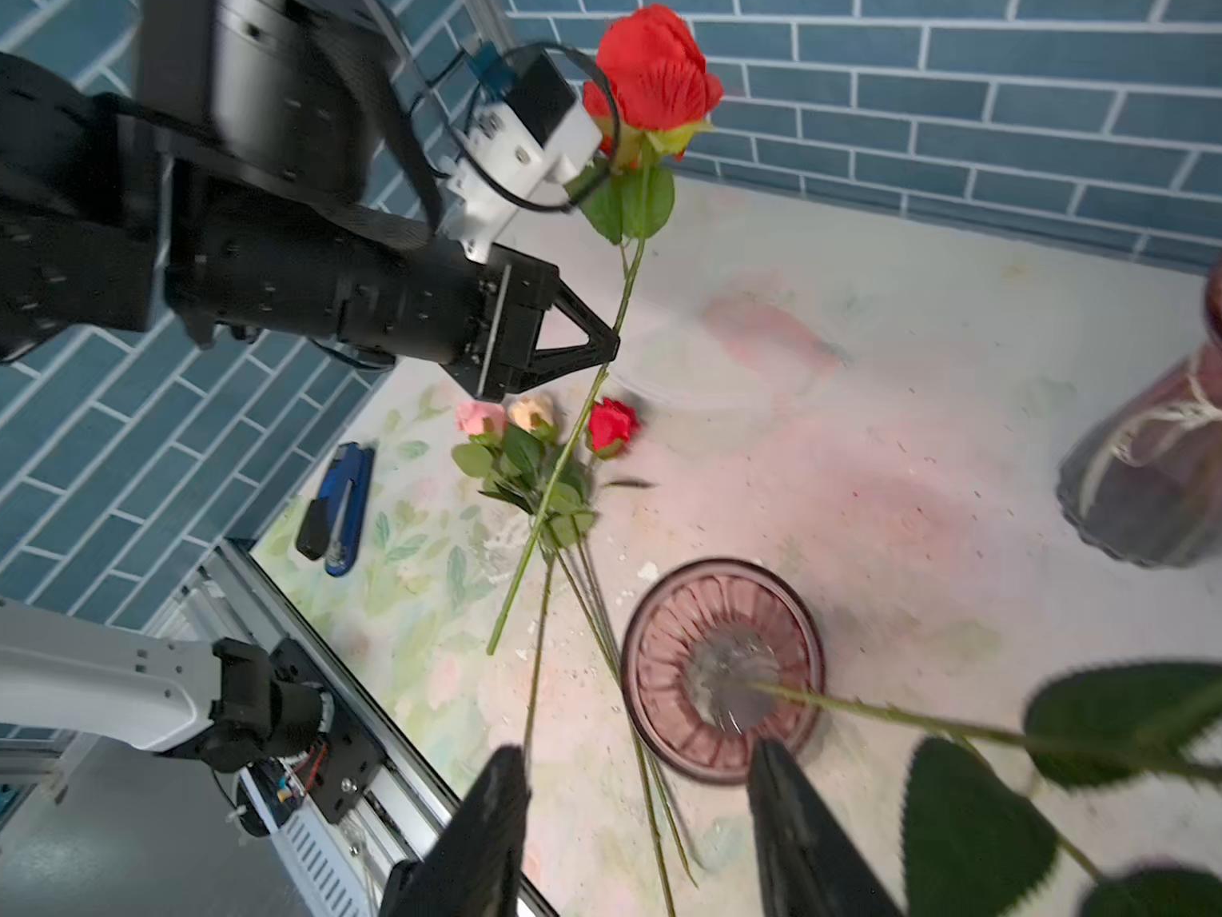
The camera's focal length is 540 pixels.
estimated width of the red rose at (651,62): 5 centimetres.
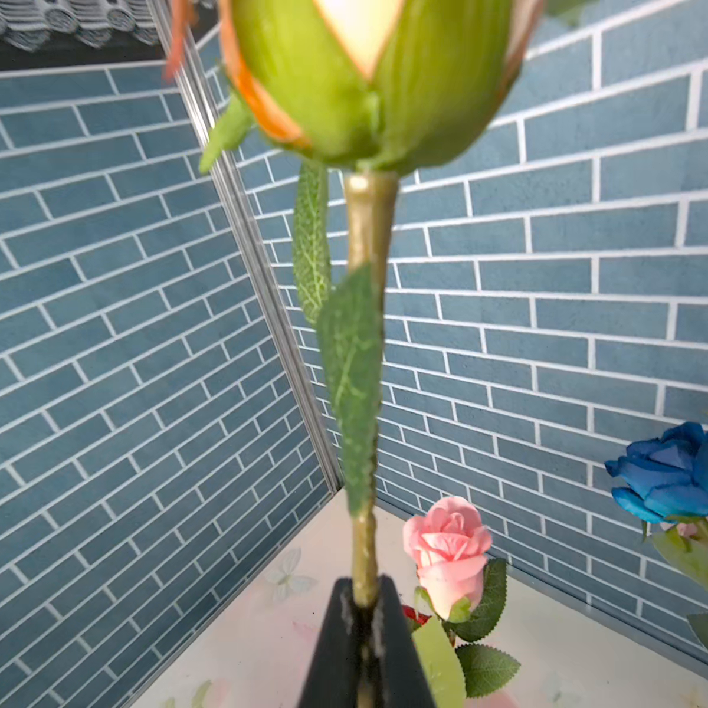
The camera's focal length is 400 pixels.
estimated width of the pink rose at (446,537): 5 centimetres.
